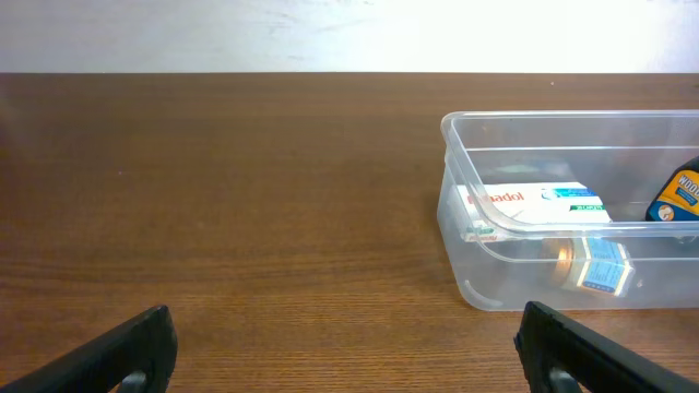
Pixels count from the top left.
- Looking at the image, how far left or right of the fingertips is the container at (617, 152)?
- 9.3 inches to the right
- Tell me the along-axis distance from the gripper's tips to the container.
- 8.9 inches
